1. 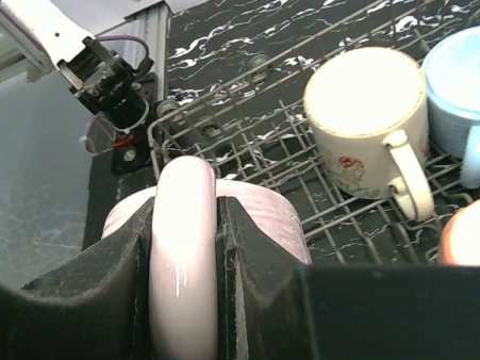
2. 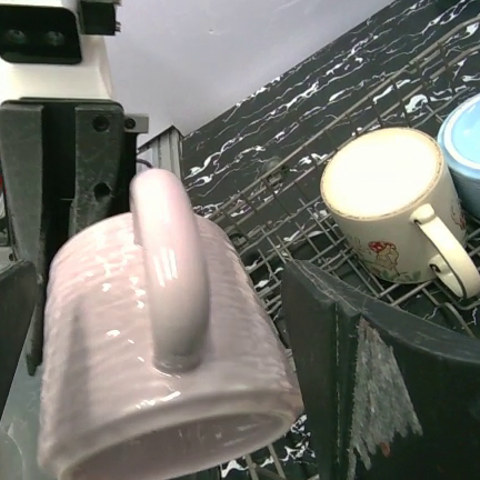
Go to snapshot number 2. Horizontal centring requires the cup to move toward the left.
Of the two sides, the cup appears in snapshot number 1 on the right.
